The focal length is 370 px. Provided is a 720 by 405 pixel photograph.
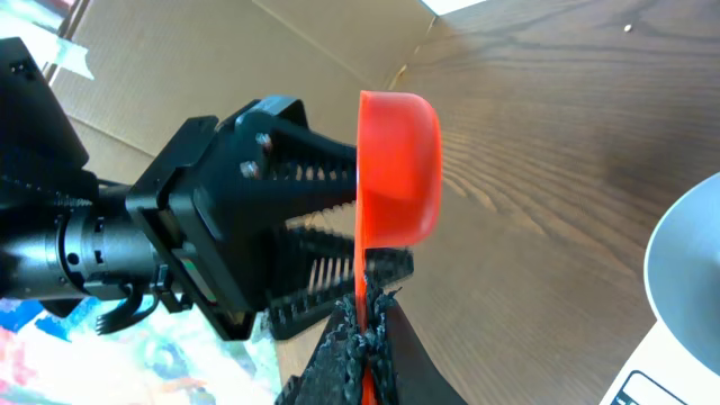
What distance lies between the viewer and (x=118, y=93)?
717 mm

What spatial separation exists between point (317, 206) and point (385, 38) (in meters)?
0.789

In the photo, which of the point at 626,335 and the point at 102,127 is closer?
the point at 626,335

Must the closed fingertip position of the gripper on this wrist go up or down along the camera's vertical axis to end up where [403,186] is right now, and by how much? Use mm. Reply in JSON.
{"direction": "up", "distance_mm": 39}

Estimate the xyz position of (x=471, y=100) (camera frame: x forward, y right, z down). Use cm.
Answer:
(56.3, 17.8, -15.4)

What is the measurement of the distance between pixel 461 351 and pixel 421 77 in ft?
1.868

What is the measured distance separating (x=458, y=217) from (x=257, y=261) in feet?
1.140

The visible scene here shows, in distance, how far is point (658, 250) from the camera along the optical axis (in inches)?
7.69

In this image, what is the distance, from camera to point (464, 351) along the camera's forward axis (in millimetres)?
364

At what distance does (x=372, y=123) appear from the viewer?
102mm

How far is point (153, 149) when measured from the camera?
2.509ft

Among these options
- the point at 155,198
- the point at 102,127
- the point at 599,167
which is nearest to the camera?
the point at 155,198

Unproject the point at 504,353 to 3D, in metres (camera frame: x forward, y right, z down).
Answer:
(0.328, 0.134, 0.138)

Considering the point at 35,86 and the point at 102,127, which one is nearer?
the point at 35,86

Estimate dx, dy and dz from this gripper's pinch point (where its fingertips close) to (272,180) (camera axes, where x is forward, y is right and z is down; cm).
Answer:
(3.6, -3.0, -4.2)

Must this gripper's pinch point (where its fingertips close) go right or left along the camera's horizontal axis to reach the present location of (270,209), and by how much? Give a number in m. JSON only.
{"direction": "left", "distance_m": 0.030}

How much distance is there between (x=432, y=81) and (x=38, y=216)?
66.1cm

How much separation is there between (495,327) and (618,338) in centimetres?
10.6

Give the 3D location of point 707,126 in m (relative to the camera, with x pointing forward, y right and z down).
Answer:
(0.278, 0.269, -0.057)

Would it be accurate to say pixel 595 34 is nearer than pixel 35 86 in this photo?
No

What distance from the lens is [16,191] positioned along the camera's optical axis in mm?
153

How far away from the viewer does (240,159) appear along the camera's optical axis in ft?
0.458

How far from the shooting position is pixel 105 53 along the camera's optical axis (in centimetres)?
69.2

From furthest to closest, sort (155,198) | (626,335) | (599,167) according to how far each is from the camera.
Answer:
(599,167) → (626,335) → (155,198)

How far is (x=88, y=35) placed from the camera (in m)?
0.678

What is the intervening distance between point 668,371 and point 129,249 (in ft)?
0.977

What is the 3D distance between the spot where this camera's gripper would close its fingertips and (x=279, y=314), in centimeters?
8.6
